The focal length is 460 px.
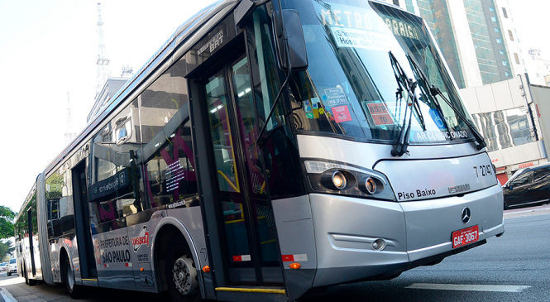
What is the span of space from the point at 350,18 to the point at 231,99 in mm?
1418

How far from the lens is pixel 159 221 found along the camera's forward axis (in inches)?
232

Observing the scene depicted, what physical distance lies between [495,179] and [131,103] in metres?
4.93

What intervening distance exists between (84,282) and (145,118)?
477 centimetres

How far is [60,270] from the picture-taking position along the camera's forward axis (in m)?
11.0

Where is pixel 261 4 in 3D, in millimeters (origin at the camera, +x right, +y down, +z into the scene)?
(-112, -1243, 3945)

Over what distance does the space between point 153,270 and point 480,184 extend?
4.11m

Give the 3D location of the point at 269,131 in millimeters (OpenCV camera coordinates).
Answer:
(-49, -160, 3914)

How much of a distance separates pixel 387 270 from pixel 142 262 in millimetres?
3913

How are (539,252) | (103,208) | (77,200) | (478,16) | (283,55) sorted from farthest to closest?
1. (478,16)
2. (77,200)
3. (103,208)
4. (539,252)
5. (283,55)

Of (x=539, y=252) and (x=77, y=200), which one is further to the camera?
(x=77, y=200)

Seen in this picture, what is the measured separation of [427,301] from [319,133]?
6.85 ft

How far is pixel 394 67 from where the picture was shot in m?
4.38

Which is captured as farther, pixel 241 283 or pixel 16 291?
pixel 16 291

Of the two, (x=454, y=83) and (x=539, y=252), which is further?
(x=539, y=252)

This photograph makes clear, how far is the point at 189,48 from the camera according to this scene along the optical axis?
17.1ft

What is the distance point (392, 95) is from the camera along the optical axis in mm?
4180

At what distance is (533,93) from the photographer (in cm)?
3203

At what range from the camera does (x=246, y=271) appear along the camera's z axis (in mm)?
4691

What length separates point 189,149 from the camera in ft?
16.9

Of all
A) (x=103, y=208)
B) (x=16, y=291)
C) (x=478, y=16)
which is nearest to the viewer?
(x=103, y=208)

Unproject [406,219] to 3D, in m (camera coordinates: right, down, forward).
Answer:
(1.05, 0.55, 3.71)

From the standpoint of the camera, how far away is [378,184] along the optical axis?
3.72 metres
